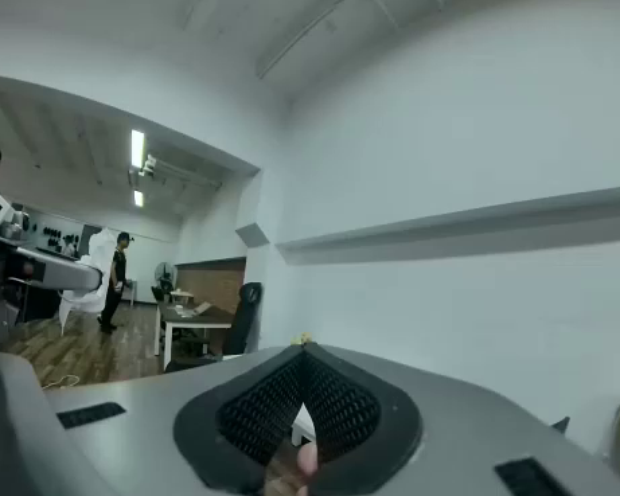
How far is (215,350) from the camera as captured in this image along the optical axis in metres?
2.41

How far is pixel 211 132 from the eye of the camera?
1.34m

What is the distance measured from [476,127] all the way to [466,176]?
0.25m

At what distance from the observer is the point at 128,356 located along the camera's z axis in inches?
71.09

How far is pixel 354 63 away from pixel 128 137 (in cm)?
329.1

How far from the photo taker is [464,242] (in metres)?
0.79

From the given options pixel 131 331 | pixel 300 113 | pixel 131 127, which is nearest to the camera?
pixel 131 127

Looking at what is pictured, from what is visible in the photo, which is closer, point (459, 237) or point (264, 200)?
point (459, 237)

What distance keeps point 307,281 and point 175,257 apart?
18.368ft

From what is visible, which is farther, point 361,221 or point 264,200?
point 264,200

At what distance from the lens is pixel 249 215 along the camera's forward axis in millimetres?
1603

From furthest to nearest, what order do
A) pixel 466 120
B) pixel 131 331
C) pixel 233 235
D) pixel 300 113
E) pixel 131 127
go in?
pixel 131 331 → pixel 233 235 → pixel 300 113 → pixel 131 127 → pixel 466 120

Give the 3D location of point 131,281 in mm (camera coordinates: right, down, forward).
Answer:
(-4895, 943, 4442)

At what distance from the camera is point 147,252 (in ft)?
15.87

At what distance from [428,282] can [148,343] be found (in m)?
3.55

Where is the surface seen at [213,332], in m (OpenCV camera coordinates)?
(-1.345, 1.191, 2.558)

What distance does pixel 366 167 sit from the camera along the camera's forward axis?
106.3 cm

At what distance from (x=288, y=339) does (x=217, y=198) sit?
9.049ft

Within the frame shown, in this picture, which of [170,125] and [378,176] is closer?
[378,176]

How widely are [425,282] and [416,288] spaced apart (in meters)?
0.05

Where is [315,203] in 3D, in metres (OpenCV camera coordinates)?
(0.036, -0.290, 1.308)

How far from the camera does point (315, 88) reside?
1.65m

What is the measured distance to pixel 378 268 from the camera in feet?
3.53
